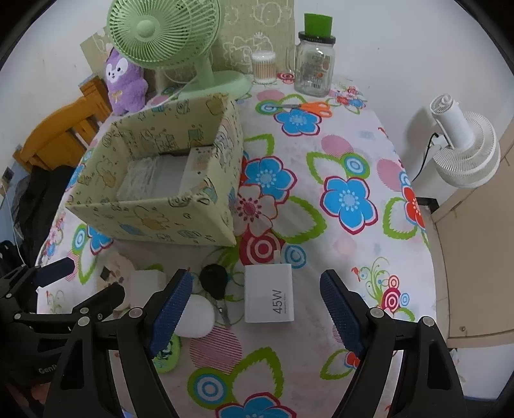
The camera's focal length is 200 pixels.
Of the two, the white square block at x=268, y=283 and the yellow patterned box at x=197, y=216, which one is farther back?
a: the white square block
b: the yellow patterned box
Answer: a: the white square block
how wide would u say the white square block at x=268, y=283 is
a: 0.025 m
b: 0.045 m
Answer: b: 0.045 m
